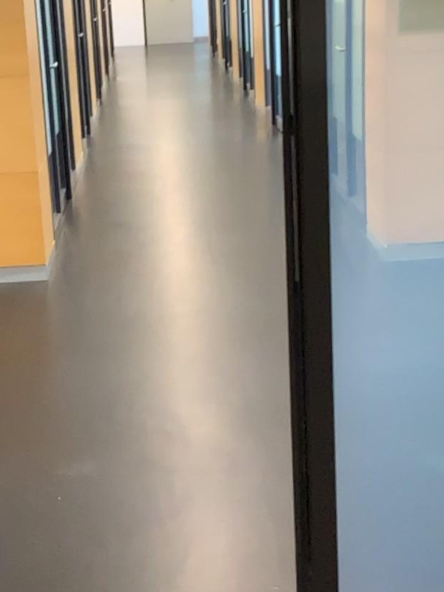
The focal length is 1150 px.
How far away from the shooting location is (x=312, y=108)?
229 cm

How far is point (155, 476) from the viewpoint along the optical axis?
12.0 feet

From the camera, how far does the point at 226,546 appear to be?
3.22 meters

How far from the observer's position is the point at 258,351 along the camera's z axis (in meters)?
4.76

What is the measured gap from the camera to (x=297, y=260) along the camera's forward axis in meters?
2.48

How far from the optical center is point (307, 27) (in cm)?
223

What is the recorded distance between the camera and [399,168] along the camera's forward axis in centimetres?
243

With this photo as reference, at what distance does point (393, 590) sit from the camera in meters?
2.82
